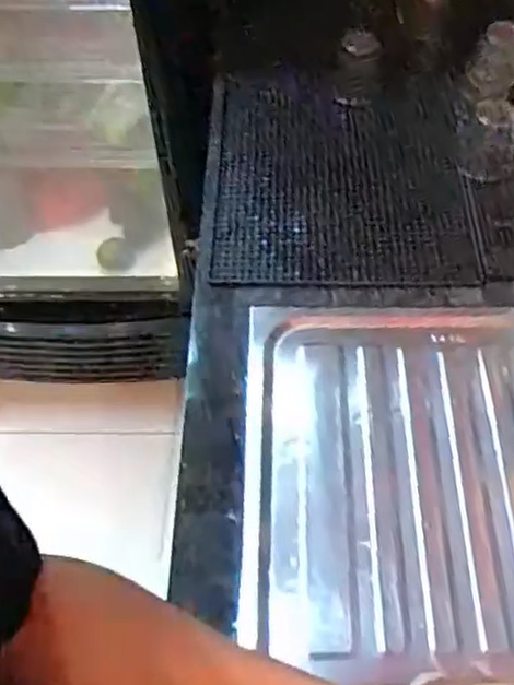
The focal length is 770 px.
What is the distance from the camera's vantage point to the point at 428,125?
3.144 ft

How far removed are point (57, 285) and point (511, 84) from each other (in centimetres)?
93.5

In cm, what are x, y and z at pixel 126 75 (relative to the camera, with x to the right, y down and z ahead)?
(-19.2, -39.0, 110.1)

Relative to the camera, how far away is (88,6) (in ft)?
3.309

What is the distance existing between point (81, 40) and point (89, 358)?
0.725 m

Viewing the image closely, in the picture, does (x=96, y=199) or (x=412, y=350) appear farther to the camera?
(x=96, y=199)

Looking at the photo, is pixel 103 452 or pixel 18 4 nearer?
pixel 18 4

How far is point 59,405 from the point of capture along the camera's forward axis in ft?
5.646

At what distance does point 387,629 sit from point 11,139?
0.994m

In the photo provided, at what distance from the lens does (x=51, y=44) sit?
1103mm

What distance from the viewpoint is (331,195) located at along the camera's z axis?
107.2cm

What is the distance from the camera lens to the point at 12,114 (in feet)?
4.020

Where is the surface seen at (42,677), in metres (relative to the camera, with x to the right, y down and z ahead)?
(-0.117, 0.182, 0.461)

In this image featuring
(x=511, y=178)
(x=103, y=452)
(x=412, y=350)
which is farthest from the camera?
(x=103, y=452)

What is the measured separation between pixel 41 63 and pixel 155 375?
77.4 cm

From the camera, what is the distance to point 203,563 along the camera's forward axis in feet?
2.225

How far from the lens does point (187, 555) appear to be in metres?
0.683

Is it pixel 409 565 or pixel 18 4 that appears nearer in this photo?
pixel 409 565

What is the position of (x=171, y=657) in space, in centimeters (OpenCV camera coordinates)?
(-4.8, 17.5, 46.8)

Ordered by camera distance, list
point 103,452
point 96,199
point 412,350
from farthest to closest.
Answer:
point 103,452
point 96,199
point 412,350

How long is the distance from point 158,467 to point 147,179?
0.620 metres

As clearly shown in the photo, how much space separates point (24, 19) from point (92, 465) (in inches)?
37.49

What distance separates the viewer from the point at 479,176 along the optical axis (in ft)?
3.053
